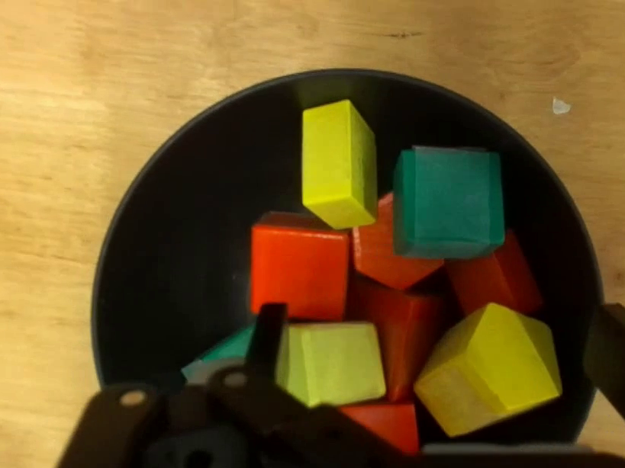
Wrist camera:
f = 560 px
Q: Teleop here, how wide is the tilted yellow block @ (493,362) so I can set the jaws?
A: To fit around the tilted yellow block @ (493,362), the fingers should spread 0.054 meters.
Q: How far apart are the round black bowl @ (173,267) and the green block @ (451,201) in real space, point to point?
A: The actual distance between the round black bowl and the green block @ (451,201) is close to 0.110 meters.
